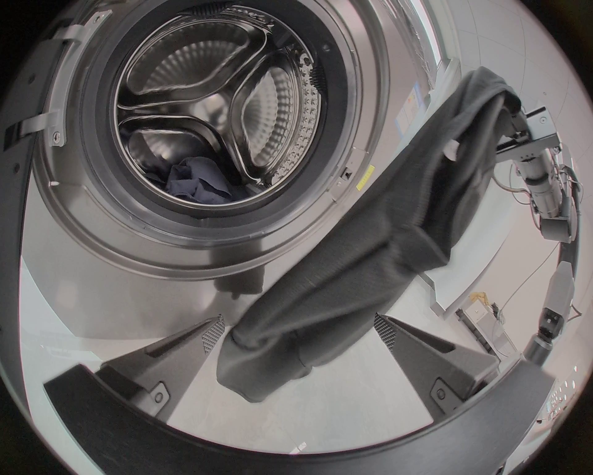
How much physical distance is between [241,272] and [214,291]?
61 mm

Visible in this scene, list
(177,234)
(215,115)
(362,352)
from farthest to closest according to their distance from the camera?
1. (362,352)
2. (215,115)
3. (177,234)

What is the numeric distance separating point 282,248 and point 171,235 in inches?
7.00

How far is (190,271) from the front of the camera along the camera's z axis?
20.7 centimetres

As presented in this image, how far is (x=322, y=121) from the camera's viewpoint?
0.751 feet

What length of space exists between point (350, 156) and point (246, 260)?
0.243 metres

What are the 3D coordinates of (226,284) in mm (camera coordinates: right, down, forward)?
(-122, 82, 263)

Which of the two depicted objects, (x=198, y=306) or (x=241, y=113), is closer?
(x=198, y=306)

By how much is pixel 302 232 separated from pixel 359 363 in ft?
1.746

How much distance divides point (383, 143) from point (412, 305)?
1368 millimetres

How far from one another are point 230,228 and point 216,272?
8.2cm

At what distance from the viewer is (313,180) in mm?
239

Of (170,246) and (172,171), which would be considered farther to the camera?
(172,171)

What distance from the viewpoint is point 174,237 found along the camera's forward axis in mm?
166

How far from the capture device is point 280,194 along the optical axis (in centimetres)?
27.0

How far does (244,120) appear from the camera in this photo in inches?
13.59

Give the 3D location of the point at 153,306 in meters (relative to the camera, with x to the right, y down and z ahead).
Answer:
(-0.235, 0.114, 0.198)

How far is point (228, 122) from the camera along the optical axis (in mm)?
326

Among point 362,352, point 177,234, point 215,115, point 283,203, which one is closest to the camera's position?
point 177,234

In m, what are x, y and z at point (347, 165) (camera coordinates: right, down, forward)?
(0.085, -0.120, 0.247)

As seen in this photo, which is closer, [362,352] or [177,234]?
[177,234]

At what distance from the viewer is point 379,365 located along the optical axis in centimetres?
48.0

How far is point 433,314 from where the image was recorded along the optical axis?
3.686 feet
